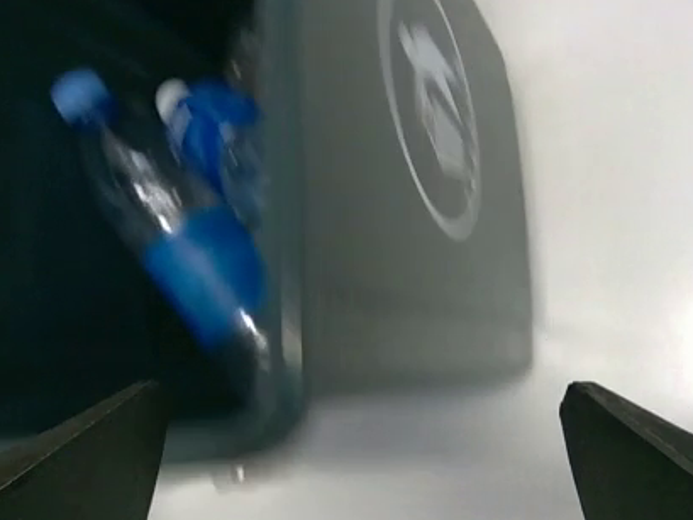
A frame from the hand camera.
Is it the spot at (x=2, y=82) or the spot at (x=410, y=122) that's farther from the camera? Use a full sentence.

Comparing how far the spot at (x=2, y=82) and the spot at (x=410, y=122) are from the camera, the farther is the spot at (x=2, y=82).

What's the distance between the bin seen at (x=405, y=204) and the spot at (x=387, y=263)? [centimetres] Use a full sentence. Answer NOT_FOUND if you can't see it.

A string stretched from the bin seen at (x=405, y=204) to the spot at (x=387, y=263) would measure 3.5 cm.

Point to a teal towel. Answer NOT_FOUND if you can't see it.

NOT_FOUND

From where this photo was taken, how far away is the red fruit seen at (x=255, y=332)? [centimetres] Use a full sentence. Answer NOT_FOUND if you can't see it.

NOT_FOUND

